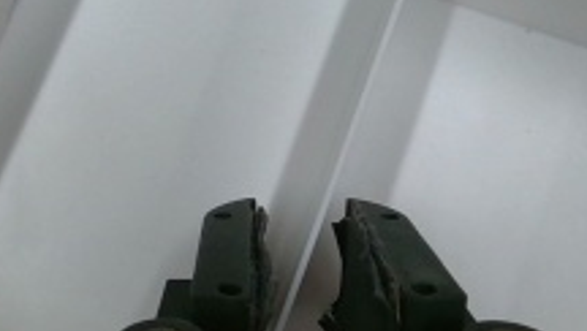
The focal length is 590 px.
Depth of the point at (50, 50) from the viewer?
18.5 cm.

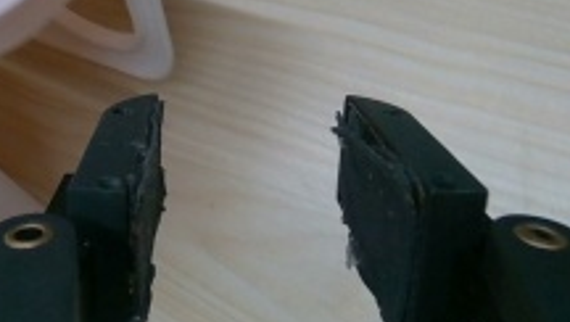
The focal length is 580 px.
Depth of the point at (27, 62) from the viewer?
28.9 cm.

